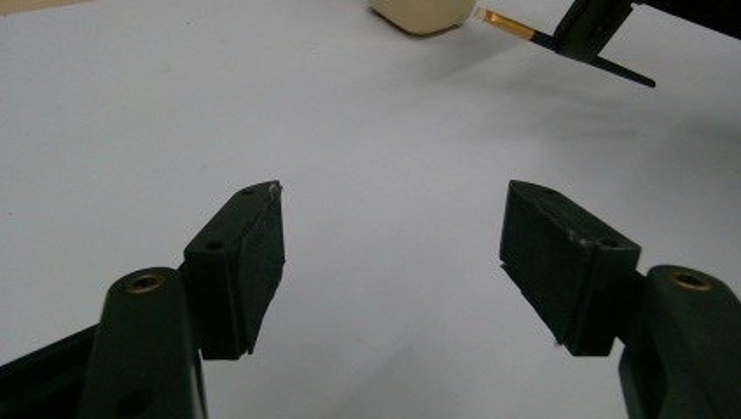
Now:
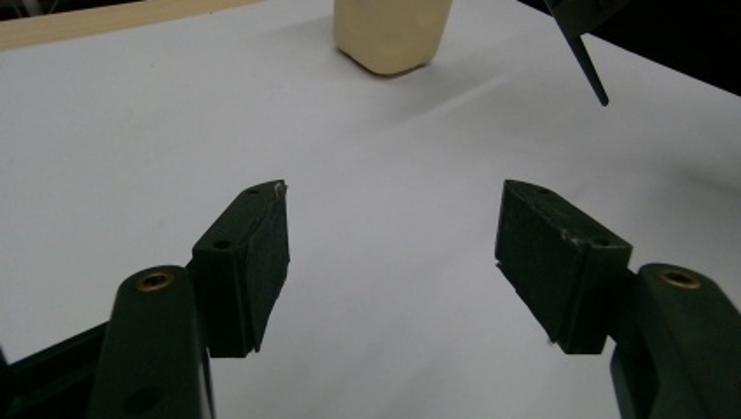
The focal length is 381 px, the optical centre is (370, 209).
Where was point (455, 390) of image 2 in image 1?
[501, 329]
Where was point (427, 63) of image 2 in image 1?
[463, 24]
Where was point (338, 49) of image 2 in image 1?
[371, 9]
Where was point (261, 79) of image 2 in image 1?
[295, 37]
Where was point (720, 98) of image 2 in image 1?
out of view
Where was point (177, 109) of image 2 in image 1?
[214, 63]
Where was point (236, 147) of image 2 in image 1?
[273, 99]
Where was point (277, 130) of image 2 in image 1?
[312, 84]
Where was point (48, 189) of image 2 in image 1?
[94, 133]
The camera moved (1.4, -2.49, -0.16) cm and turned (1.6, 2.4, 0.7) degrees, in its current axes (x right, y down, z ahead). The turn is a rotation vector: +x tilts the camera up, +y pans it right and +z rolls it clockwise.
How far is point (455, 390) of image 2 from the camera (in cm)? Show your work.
Match in image 1: (501, 329)
Lens distortion: small
With the camera's turn undone = (501, 329) rotated by (-1.6, -2.4, -0.7) degrees = (486, 338)
Parallax in y = 338 - 390 = -52 px
Pixels from centre = 338 - 209 = 129 px
Depth = (focal length × move down - pixels from centre × move ahead) / parallax = (381 × (-2.49) - 129 × (-0.16)) / (-52) = (-948.69 - (-20.64)) / (-52) = -928.05 / (-52) = 17.8 cm
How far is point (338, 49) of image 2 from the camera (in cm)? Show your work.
Match in image 1: (371, 9)
Lens distortion: small
With the camera's turn undone = (371, 9) rotated by (-1.6, -2.4, -0.7) degrees = (353, 22)
Parallax in y = 22 - 49 = -27 px
Pixels from centre = 22 - 209 = -187 px
Depth = (focal length × move down - pixels from centre × move ahead) / parallax = (381 × (-2.49) - (-187) × (-0.16)) / (-27) = (-948.69 - 29.92) / (-27) = -978.61 / (-27) = 36.2 cm
